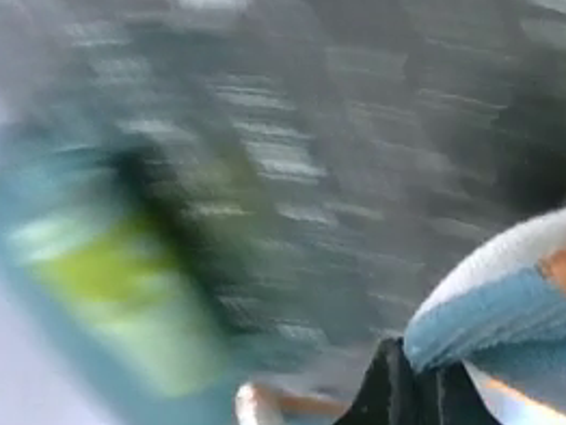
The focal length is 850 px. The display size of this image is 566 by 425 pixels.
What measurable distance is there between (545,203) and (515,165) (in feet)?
0.033

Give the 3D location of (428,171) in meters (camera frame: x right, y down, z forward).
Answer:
(0.035, -0.010, 0.198)

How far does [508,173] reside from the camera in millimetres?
171

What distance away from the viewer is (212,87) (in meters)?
0.272

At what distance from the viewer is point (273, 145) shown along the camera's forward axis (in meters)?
0.262

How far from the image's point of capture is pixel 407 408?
0.348 feet

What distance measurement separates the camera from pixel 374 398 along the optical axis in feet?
0.359

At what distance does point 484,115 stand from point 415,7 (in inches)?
0.99

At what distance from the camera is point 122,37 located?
0.312 m

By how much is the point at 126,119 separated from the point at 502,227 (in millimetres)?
224

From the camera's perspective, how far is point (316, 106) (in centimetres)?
22.4

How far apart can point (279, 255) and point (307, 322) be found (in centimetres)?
4.0

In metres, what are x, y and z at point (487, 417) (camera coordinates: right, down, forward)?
(0.025, 0.025, 0.100)

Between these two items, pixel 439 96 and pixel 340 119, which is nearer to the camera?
pixel 439 96

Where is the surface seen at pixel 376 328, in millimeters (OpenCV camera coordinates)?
(33, 40, 291)

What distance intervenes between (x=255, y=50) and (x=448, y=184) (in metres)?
0.069

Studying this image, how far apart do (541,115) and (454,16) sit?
24 mm

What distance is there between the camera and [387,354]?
130 mm

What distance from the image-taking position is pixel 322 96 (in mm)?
218
